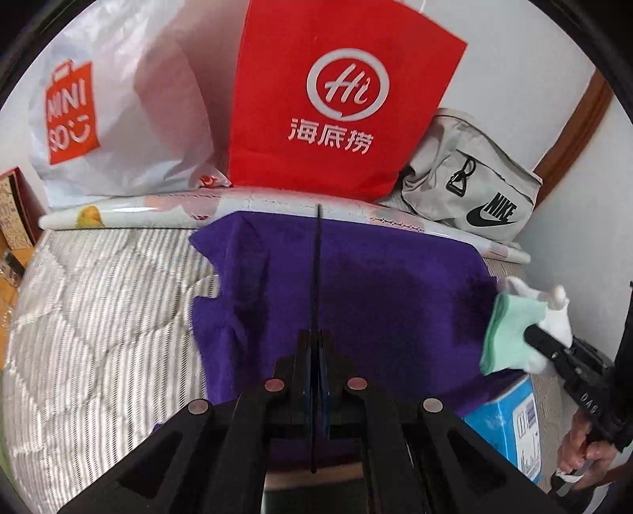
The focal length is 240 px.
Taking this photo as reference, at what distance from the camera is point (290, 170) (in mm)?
275

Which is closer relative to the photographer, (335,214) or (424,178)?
(335,214)

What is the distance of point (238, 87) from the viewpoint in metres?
0.181

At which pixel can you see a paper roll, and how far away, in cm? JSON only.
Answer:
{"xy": [158, 210], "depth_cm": 20.1}

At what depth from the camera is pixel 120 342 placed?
0.156 metres

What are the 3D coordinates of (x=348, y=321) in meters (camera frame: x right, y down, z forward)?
(0.034, 0.045, 0.223)

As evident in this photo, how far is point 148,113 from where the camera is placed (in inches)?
5.38

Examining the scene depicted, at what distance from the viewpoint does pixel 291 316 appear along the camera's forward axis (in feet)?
0.693

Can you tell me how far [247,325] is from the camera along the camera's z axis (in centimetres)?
17.4

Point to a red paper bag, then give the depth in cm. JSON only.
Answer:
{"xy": [336, 99], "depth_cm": 20.1}

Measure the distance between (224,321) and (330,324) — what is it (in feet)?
0.325

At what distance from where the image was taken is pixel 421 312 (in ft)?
0.827

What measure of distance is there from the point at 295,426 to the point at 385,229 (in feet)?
0.774

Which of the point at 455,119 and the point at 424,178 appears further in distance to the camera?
the point at 424,178

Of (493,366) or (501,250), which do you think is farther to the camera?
(501,250)

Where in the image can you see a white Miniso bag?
(111, 103)

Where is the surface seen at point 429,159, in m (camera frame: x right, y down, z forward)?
(0.168, -0.164, 0.294)

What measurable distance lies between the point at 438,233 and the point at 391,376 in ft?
0.658

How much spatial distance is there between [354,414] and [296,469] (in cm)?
7.2

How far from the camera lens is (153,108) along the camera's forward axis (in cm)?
13.8
